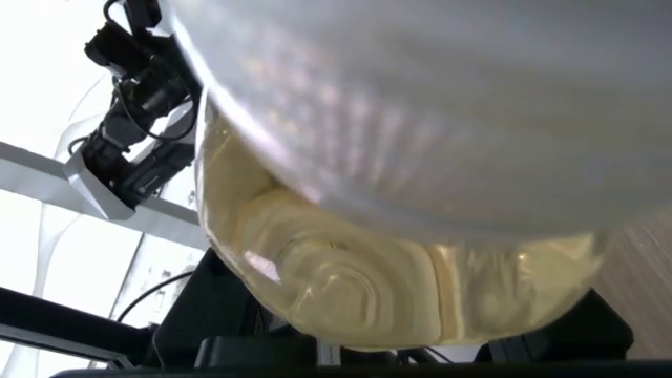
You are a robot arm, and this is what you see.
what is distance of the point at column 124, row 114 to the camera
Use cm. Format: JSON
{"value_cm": 48.8}
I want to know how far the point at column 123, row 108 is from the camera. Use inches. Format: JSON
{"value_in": 18.9}
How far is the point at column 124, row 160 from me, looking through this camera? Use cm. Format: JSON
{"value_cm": 56.4}
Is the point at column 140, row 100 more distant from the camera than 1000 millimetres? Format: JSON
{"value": false}
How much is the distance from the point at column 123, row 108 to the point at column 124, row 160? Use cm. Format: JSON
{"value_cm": 11.7}
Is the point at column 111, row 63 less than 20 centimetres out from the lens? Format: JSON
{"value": false}
